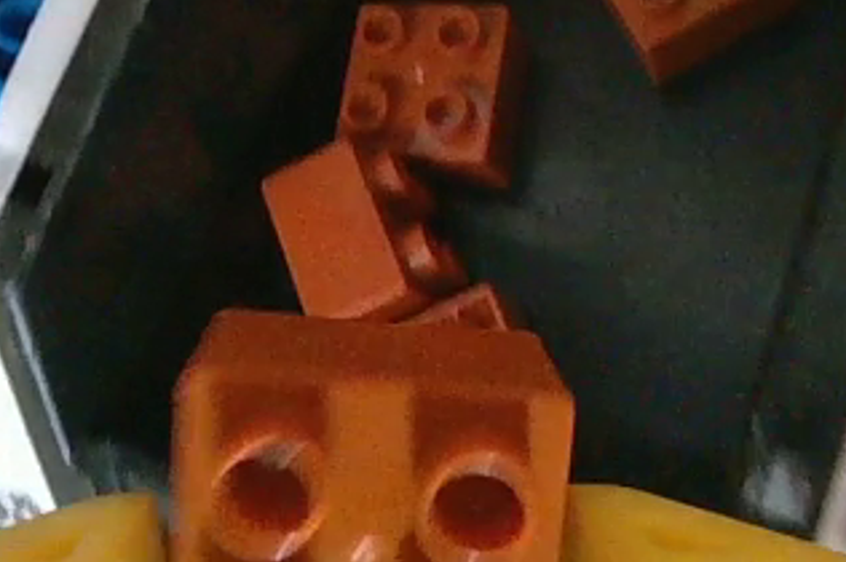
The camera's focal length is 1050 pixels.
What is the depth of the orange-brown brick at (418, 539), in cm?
8.4
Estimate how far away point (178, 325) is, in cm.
19.3
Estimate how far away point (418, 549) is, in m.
0.082
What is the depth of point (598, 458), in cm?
18.8
